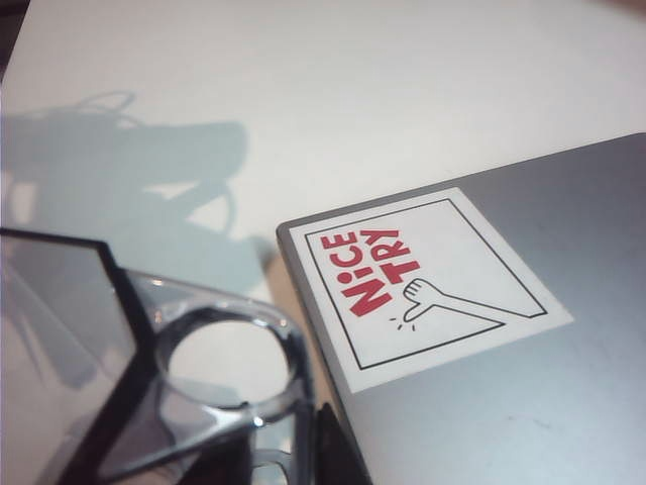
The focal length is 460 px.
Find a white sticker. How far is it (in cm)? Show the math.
Pixel: (420, 288)
Edges: (321, 311), (512, 249)
Size in pixels = sqrt((512 - 321)**2 + (311 - 249)**2) = 201 px
Real size ~ 9.0 cm
Depth = focal length * real size / size in pixels = 460 * 9.0 / 201 = 20.6 cm
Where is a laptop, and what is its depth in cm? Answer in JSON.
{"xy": [474, 303], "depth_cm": 18.4}
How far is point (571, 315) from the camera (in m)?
0.178
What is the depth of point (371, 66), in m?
0.399
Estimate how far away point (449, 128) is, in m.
0.320
